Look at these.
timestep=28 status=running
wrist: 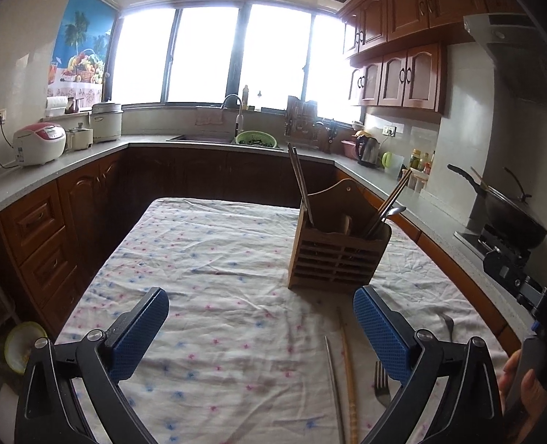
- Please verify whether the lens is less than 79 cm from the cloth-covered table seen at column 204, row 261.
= Yes.
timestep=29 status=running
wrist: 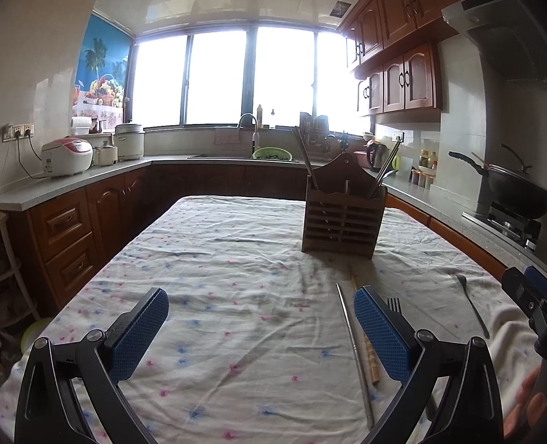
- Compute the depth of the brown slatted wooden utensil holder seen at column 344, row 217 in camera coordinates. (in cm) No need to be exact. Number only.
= 39
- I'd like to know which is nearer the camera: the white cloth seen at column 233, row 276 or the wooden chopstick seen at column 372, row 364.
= wooden chopstick
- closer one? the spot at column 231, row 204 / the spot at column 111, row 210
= spot at column 231, row 204
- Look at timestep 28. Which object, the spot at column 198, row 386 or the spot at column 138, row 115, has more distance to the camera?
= spot at column 138, row 115
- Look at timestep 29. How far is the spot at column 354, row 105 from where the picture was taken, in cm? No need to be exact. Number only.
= 192
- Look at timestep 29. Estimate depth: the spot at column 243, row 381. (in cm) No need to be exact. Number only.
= 16
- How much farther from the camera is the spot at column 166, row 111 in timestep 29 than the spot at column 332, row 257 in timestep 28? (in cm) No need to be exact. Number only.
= 164
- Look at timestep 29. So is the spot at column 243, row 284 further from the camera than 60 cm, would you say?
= No.
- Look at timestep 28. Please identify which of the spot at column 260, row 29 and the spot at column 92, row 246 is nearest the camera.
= spot at column 92, row 246
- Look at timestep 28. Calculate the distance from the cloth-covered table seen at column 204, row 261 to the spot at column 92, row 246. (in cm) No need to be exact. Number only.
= 105
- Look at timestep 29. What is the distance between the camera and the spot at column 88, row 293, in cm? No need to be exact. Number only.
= 22
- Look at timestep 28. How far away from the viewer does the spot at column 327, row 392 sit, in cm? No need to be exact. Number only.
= 21
